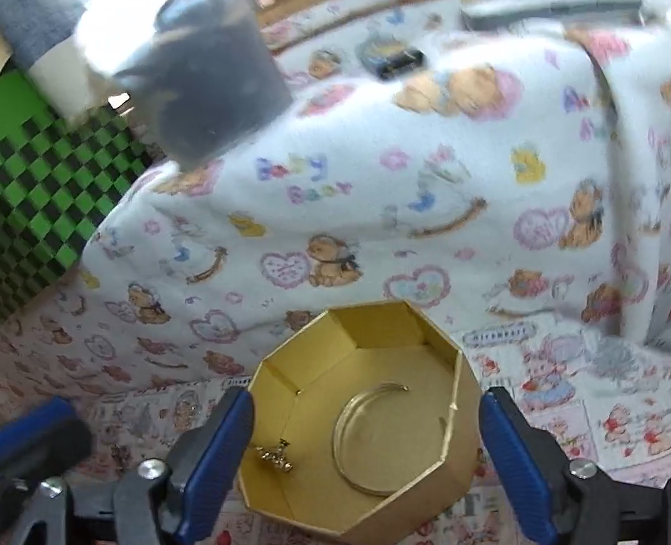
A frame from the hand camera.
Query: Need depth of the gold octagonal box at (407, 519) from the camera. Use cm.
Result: 12.8
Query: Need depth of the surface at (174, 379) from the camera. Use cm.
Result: 29.7
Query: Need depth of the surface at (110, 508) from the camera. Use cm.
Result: 5.9
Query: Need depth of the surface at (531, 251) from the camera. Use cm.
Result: 17.1
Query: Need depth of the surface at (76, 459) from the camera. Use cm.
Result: 11.3
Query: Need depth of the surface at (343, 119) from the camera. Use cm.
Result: 14.4
